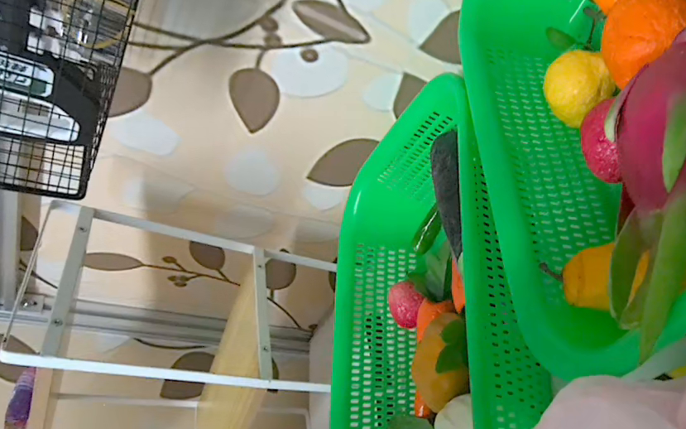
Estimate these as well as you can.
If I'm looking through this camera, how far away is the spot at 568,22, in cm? 47.7 centimetres.
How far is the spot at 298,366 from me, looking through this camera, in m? 1.021 metres.
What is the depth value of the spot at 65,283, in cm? 63.0 centimetres.
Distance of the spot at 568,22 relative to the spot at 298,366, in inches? 28.8 inches.
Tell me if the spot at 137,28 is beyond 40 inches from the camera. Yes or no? No.
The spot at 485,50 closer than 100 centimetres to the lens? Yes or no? Yes.
